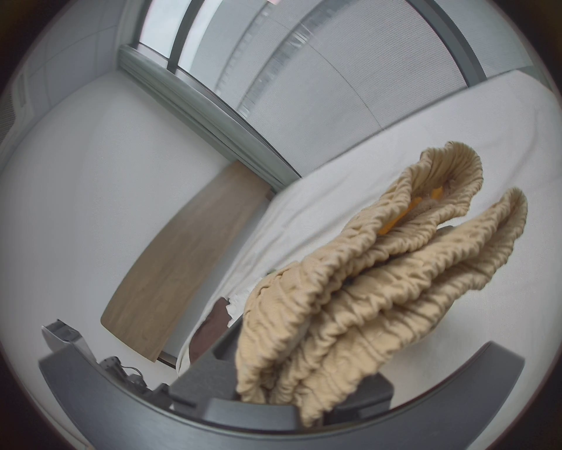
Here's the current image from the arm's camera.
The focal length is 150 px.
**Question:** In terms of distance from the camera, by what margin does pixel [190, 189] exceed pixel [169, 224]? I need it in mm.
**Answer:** 182

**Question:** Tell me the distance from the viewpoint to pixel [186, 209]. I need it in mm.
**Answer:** 888

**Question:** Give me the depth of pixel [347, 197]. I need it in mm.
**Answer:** 484

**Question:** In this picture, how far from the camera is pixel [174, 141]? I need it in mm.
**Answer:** 974

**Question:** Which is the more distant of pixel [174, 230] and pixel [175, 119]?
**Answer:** pixel [175, 119]

